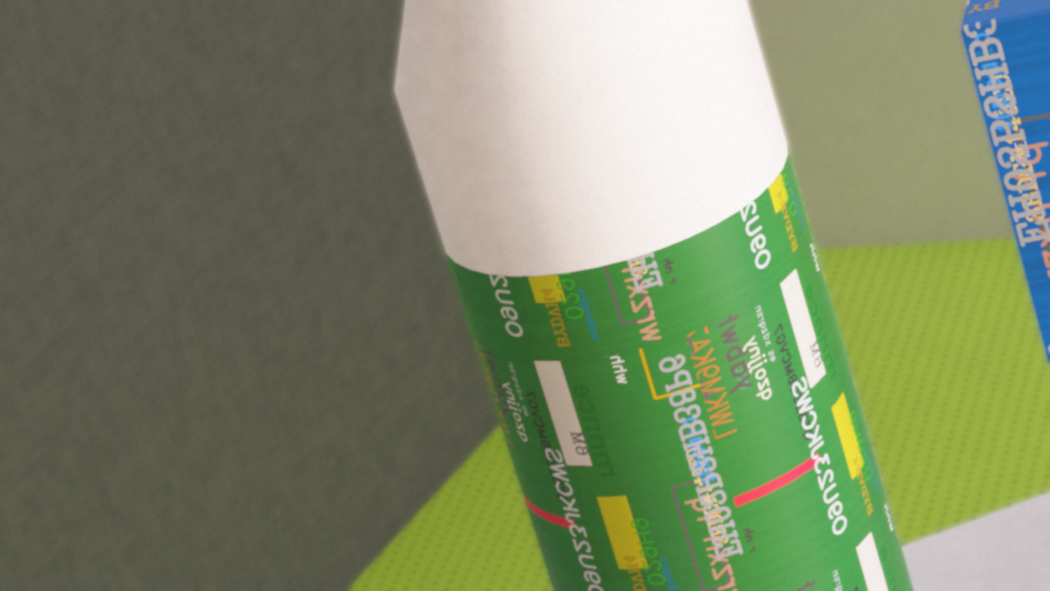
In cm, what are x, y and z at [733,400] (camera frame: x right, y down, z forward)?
(4.3, 2.2, 93.4)

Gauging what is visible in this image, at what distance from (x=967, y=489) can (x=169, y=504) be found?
0.764 metres

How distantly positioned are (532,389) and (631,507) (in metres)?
0.032

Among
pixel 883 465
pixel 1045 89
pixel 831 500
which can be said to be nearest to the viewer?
pixel 1045 89

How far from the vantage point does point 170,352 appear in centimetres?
426.3

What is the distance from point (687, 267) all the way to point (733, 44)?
4.7cm

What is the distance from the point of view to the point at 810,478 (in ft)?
3.110

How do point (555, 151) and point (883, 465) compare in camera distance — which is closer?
point (555, 151)

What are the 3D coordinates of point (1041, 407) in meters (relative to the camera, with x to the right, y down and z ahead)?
(0.509, 0.110, 4.431)

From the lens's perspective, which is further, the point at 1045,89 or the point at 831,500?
the point at 831,500

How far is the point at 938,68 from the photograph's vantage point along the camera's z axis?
15.629 ft

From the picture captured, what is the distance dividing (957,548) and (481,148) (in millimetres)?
230

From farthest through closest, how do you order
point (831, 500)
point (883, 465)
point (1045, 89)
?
point (883, 465) → point (831, 500) → point (1045, 89)

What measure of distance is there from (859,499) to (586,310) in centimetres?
8.0

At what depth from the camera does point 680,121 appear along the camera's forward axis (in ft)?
2.993

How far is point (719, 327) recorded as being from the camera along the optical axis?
928 millimetres

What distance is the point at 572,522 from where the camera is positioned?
95.3cm

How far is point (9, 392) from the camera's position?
4051mm

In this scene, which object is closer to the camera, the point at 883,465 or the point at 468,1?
the point at 468,1

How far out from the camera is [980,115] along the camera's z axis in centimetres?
476.7

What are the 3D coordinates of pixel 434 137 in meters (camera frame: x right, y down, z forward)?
(-0.019, -0.032, 0.924)

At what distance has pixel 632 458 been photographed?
93.7cm

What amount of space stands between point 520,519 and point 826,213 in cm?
59.9
